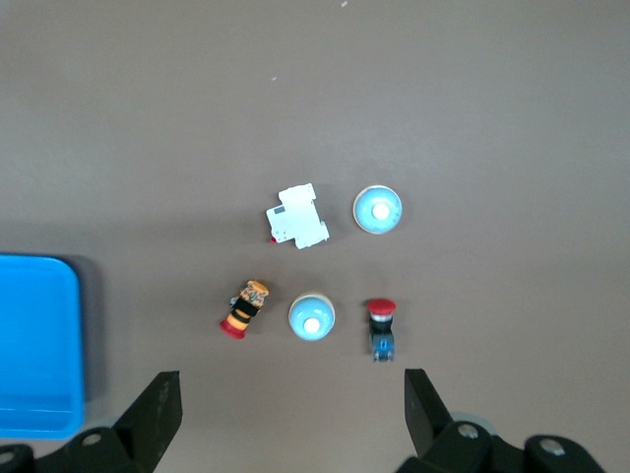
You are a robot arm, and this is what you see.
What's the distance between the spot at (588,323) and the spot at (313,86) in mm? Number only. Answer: 503
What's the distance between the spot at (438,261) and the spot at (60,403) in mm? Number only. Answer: 586
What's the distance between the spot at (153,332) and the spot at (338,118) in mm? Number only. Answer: 395
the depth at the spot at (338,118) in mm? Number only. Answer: 498
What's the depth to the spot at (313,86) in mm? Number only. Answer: 492
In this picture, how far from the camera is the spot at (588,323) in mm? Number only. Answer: 534
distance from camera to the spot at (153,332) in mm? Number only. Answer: 543
